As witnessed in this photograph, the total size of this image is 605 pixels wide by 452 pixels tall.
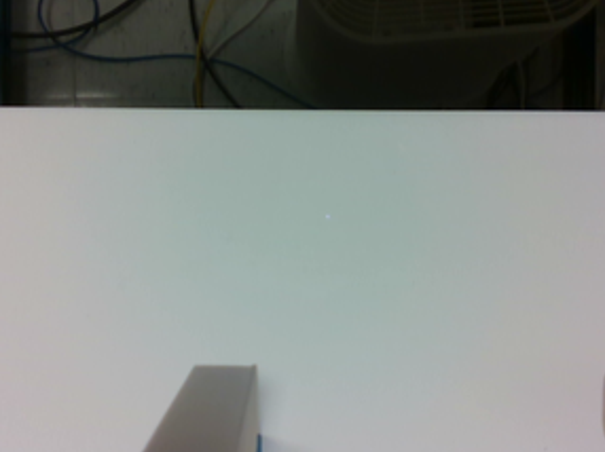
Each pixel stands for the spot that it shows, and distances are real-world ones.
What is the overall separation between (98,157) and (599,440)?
291 mm

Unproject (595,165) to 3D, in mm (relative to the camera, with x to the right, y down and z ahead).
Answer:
(147, -30, 332)

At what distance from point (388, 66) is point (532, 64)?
0.535 m

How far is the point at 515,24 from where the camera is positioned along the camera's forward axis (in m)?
0.843

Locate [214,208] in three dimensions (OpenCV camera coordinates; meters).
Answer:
(-0.045, -0.009, 0.328)

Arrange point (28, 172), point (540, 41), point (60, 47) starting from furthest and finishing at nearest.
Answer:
point (60, 47)
point (540, 41)
point (28, 172)

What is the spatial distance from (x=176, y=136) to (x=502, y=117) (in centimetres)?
16.5

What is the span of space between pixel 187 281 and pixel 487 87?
0.885 m

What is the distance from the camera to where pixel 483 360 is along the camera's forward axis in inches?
13.14

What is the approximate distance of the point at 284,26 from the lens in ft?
4.191

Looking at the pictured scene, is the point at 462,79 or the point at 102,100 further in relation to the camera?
the point at 102,100

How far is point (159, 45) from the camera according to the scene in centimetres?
128.0

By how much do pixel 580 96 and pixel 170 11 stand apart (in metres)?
0.834

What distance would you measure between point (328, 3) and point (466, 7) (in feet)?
0.581

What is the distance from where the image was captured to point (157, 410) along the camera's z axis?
0.331m

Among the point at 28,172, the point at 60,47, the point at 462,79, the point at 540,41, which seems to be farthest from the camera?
the point at 60,47

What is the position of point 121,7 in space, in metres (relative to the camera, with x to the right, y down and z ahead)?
(-0.355, -0.430, 1.267)

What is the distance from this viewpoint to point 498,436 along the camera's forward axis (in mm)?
335

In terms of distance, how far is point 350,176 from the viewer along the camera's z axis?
0.329 metres

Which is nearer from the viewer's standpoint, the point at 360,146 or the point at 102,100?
the point at 360,146

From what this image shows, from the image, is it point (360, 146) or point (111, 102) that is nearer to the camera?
point (360, 146)

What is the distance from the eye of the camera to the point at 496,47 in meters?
0.887

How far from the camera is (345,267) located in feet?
1.084
